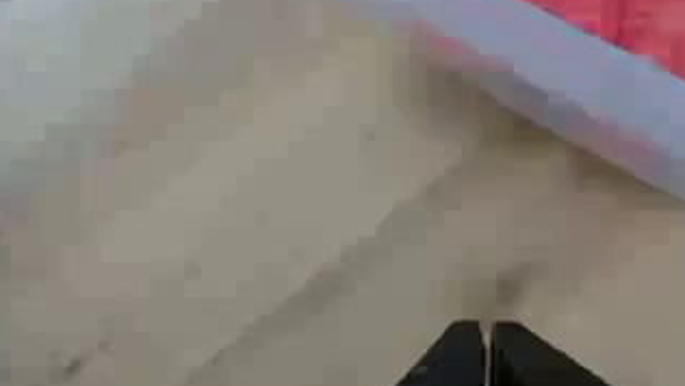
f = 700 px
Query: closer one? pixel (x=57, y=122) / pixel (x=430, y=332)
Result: Pixel (x=430, y=332).
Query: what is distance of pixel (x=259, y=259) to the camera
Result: 17.5cm.
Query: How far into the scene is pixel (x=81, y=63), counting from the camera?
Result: 21.1cm.
